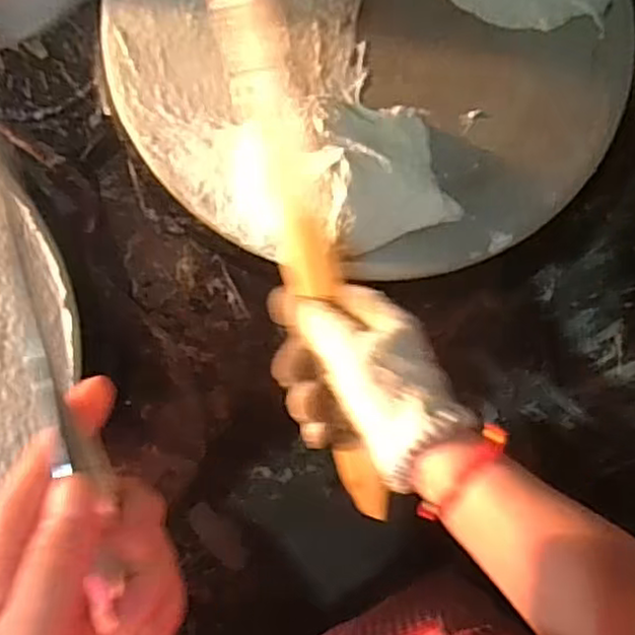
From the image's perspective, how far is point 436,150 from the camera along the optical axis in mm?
522

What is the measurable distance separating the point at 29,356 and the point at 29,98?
1.915ft

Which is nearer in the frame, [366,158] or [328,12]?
[366,158]

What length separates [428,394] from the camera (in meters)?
0.386

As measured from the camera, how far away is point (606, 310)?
80.5cm

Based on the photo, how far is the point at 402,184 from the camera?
50.4 centimetres

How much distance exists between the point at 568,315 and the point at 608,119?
0.453 meters

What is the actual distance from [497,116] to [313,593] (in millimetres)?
1060

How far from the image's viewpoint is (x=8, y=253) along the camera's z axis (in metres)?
0.514

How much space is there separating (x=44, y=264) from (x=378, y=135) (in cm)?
25.0

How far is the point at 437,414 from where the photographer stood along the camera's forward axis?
1.237ft

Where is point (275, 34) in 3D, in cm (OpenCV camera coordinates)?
(-2.4, -16.9, 47.7)

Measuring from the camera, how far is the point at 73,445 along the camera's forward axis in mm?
271

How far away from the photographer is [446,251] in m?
0.508

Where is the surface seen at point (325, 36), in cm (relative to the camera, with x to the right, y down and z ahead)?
(0.8, -19.3, 54.3)

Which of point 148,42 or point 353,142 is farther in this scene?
point 148,42

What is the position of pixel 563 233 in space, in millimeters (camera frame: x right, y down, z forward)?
(365, -114, 1034)

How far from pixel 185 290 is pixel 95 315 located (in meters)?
0.408

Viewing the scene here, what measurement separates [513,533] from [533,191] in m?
0.267

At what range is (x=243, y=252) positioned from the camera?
0.520 m

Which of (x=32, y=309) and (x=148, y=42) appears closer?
(x=32, y=309)
